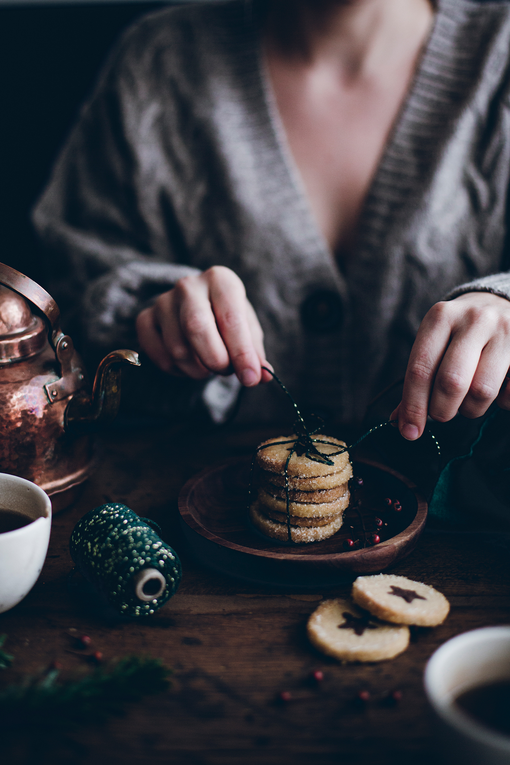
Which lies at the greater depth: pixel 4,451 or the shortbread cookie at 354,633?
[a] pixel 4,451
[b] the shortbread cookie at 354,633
a
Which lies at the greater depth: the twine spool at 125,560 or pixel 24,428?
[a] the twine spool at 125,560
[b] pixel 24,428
b
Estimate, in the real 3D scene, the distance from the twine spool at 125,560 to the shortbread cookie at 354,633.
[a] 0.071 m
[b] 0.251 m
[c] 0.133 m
c
